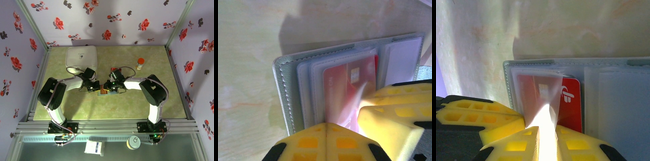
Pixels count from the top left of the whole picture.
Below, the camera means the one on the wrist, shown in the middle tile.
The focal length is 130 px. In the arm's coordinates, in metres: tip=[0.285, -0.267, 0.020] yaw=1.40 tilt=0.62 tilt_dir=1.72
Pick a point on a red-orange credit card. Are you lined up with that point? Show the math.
Red-orange credit card: at (345, 84)
Going straight down, the gripper lands at: (326, 121)
Offset right in the picture ≈ 0.014 m
Offset up in the picture ≈ 0.027 m
Picture right, in the arm's axes = (cos(yaw), sin(yaw)) = (cos(1.40), sin(1.40)) = (0.170, 0.985)
Picture up, in the arm's axes = (-sin(yaw), cos(yaw)) = (-0.985, 0.170)
Move = offset right × picture right + offset up × picture up = 0.014 × (0.170, 0.985) + 0.027 × (-0.985, 0.170) = (-0.024, 0.018) m
Target = tip + move = (0.285, -0.267) + (-0.024, 0.018) = (0.261, -0.249) m
Length of the move = √((-0.024)² + 0.018²) = 0.030 m
Lined up (within 0.02 m)? 0.030 ≥ 0.02, so no
